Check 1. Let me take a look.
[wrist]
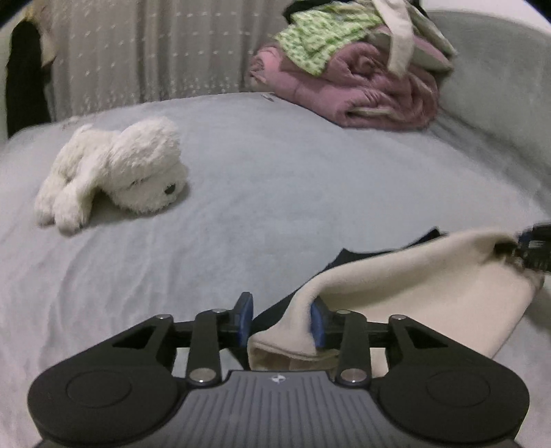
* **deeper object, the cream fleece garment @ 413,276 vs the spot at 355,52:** the spot at 355,52
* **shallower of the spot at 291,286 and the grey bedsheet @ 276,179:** the spot at 291,286
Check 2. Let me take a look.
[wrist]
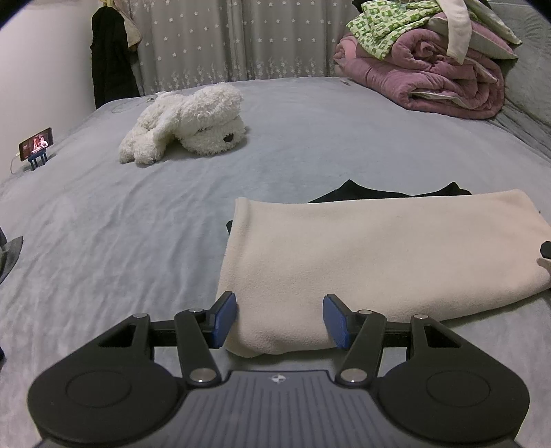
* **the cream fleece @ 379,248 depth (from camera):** 193 millimetres
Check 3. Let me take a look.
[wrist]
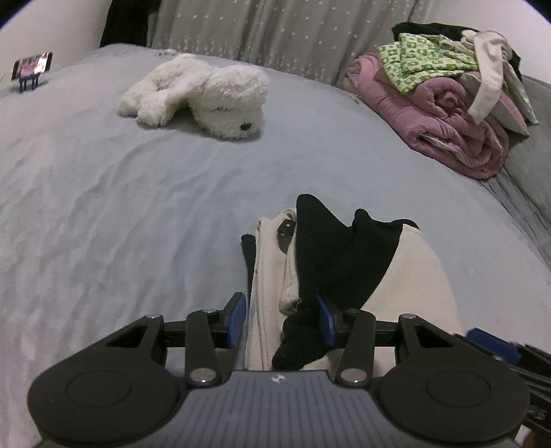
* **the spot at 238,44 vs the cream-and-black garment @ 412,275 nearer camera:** the cream-and-black garment @ 412,275
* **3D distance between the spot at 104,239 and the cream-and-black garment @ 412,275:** 255 millimetres
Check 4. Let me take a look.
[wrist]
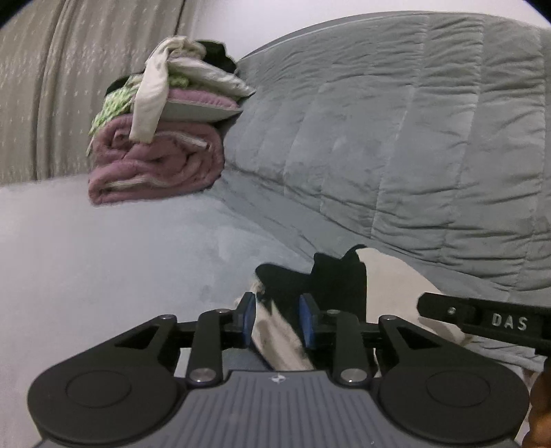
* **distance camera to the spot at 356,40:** 507 millimetres
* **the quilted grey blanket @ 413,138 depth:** 388 millimetres
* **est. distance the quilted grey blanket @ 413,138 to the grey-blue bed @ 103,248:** 644 millimetres
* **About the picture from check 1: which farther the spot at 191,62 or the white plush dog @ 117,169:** the spot at 191,62
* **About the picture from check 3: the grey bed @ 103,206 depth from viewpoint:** 206 millimetres
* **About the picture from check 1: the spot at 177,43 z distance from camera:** 1491 millimetres
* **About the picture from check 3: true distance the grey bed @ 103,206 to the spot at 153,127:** 193 millimetres
